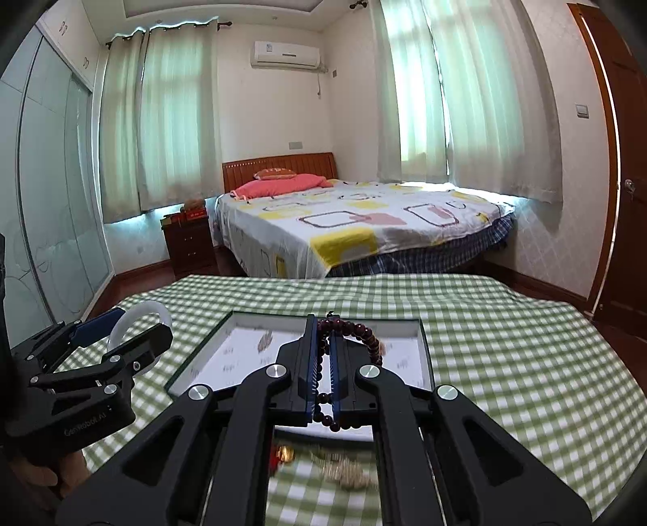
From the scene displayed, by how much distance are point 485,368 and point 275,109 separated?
118.67 inches

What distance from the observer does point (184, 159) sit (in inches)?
81.59

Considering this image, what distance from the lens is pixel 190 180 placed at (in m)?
2.160

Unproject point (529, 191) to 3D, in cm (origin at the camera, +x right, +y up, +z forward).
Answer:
(127.5, 43.2, 111.0)

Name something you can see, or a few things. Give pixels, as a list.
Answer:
- bed (364, 219)

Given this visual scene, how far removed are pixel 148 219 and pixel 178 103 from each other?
1.241 meters

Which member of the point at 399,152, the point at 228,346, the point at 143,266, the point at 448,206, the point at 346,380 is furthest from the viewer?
the point at 143,266

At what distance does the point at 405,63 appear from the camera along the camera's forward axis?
151.6 centimetres

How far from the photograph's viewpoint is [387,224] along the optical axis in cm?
83.1

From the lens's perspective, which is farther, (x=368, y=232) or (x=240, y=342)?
(x=368, y=232)

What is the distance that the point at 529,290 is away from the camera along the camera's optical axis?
1247 mm

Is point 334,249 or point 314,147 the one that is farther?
point 314,147

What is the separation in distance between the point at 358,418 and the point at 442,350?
1.084 ft

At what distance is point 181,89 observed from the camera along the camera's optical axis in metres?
1.792

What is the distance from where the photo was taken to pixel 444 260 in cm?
99.0

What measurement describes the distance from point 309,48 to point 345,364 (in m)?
3.390

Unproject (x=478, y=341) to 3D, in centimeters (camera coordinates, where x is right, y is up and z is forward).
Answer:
(25.1, -13.0, 33.5)

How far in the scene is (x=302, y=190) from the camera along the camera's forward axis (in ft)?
7.382
